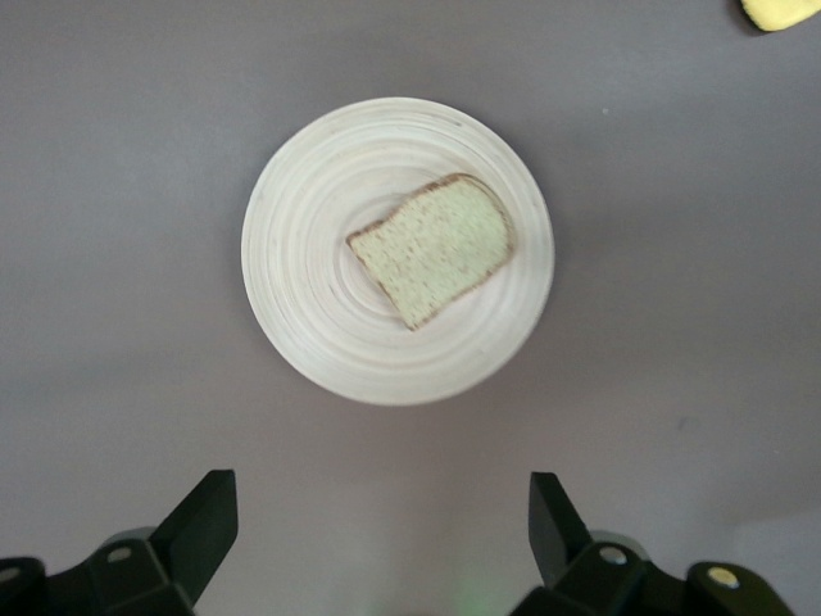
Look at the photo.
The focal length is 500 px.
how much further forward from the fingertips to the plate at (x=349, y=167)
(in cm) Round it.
33 centimetres.

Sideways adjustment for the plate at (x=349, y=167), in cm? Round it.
5 centimetres left.

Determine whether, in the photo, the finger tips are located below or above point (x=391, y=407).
Below.

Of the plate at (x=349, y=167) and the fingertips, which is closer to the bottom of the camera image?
The fingertips.

